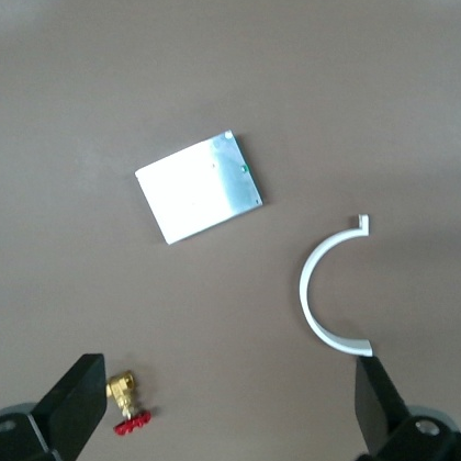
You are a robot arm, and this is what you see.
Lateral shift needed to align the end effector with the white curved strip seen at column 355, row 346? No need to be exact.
6in to the right to line up with the white curved strip seen at column 355, row 346.
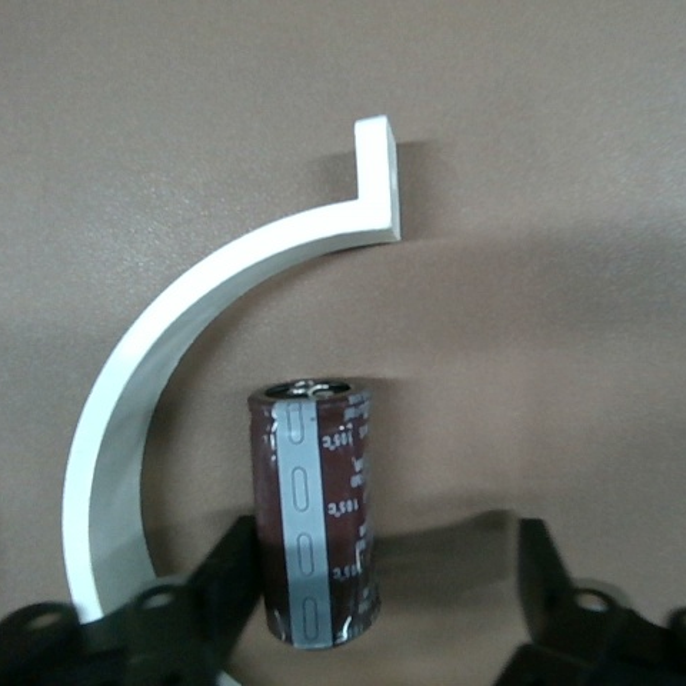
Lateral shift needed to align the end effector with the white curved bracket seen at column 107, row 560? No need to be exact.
3in to the left to line up with the white curved bracket seen at column 107, row 560.
